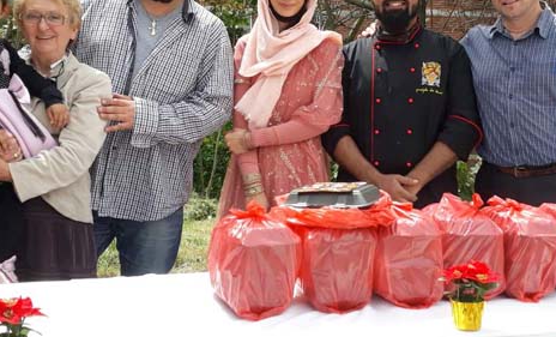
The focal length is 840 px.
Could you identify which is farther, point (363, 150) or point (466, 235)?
point (363, 150)

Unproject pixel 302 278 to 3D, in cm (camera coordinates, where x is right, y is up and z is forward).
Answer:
(5, -24, 183)

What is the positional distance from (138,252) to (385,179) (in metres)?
0.88

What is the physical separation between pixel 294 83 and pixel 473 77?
64 centimetres

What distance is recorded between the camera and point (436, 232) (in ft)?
5.95

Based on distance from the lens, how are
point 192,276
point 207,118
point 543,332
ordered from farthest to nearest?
point 207,118 > point 192,276 > point 543,332

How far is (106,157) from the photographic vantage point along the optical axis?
9.22 ft

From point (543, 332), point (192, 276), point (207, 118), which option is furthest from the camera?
point (207, 118)

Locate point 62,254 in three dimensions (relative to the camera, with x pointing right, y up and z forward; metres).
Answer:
(-0.61, -0.25, 2.42)

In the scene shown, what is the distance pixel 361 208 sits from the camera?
71.4 inches

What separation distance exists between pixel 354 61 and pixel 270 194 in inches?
22.7

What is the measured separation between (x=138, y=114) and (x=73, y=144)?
300 mm

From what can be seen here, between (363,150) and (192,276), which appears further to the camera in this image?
(363,150)

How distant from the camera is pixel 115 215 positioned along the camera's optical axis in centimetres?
281

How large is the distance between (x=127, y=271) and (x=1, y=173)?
30.3 inches

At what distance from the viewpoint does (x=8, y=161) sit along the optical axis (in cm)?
232

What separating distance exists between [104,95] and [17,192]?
0.39 m

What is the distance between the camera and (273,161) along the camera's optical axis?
9.21 ft

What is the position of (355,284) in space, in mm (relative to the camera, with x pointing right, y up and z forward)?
(165, -248, 1794)

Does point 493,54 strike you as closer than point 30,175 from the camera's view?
No

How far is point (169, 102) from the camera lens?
2.79 m

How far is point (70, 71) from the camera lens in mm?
2489

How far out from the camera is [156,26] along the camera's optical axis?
283 centimetres
